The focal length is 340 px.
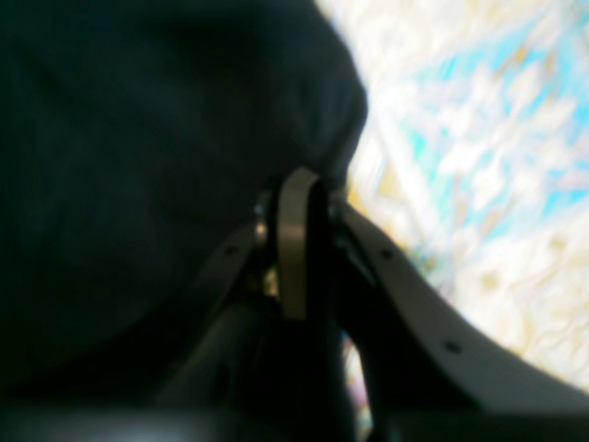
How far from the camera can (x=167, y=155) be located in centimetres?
14.0

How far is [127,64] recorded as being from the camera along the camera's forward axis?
0.139 meters

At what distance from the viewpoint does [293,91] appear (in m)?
0.136

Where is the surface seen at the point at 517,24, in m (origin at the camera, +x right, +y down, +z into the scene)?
(0.100, -0.088, 0.146)

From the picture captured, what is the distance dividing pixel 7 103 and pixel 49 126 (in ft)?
0.062

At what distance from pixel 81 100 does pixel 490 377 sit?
16.4cm

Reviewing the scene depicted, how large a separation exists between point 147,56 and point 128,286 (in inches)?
3.70

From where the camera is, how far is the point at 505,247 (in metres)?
0.142

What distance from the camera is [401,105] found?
145 mm

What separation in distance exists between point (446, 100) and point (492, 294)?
8.6cm

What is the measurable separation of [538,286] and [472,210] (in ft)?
0.142

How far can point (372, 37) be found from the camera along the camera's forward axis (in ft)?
0.482

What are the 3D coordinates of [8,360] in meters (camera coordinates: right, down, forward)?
(-0.115, 0.056, 0.137)

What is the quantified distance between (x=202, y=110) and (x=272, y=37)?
0.134ft

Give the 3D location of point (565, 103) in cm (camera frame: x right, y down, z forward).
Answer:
(12.1, -5.2, 14.5)

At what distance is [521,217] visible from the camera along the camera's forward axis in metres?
0.143

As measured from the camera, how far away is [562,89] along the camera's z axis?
0.145 meters

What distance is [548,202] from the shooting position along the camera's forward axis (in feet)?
0.468
